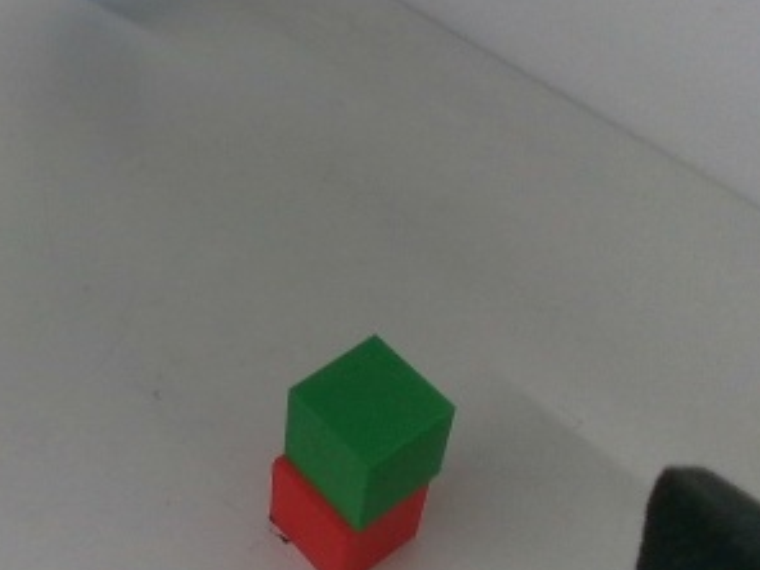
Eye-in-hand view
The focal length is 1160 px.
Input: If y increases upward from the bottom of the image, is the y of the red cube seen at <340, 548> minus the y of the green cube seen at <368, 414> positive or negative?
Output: negative
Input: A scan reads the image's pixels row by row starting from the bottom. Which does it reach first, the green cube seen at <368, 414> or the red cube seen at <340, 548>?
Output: the red cube
